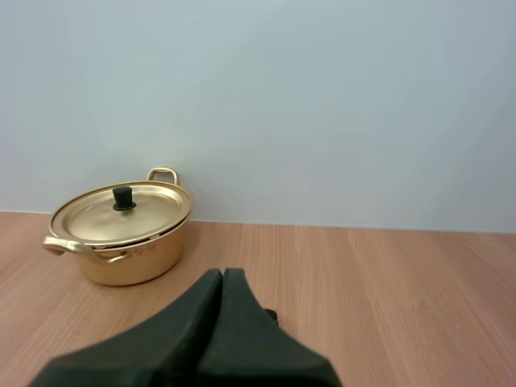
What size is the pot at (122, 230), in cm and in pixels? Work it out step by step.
Physical size ~ 13.7 cm
Edges: (70, 252), (190, 210)
Size in pixels = sqrt((190 - 70)**2 + (252 - 210)**2) = 127 px
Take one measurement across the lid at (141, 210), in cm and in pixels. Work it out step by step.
Physical size ~ 16.3 cm
Edges: (51, 224), (191, 203)
Size in pixels = sqrt((191 - 51)**2 + (224 - 203)**2) = 142 px
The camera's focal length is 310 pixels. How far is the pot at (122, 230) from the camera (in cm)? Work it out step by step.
Distance from the camera = focal length * physical size / size in pixels = 310 * 13.7 / 127 = 33.4 cm
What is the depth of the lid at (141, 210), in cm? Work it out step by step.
Distance from the camera = focal length * physical size / size in pixels = 310 * 16.3 / 142 = 35.6 cm
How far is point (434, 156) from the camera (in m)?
0.440
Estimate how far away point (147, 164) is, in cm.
48.2
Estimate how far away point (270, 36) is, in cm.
38.8
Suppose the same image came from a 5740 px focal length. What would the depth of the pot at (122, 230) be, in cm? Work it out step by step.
Distance from the camera = focal length * physical size / size in pixels = 5740 * 13.7 / 127 = 619.2 cm
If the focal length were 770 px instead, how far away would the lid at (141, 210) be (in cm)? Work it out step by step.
Distance from the camera = focal length * physical size / size in pixels = 770 * 16.3 / 142 = 88.4 cm
